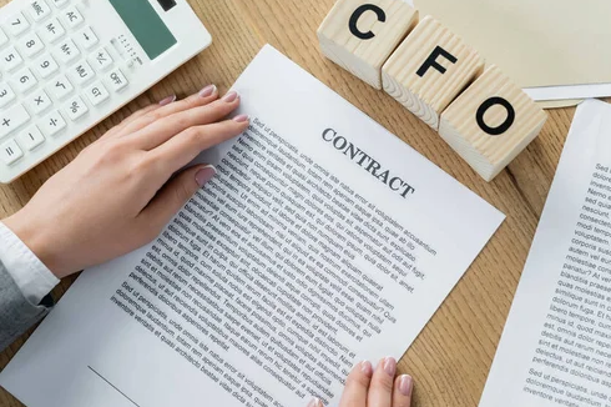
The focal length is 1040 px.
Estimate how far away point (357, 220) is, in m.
0.657
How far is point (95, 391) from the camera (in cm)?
65.3
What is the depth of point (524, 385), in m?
0.640
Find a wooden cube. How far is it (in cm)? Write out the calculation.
Pixel: (491, 122)
Edges: (463, 157), (519, 88)
Size in pixels = sqrt((519 - 463)^2 + (157 - 88)^2) = 89 px
Physical size: about 5.4 cm
Distance = focal length * physical size / size in pixels = 1040 * 5.4 / 89 = 63.1 cm
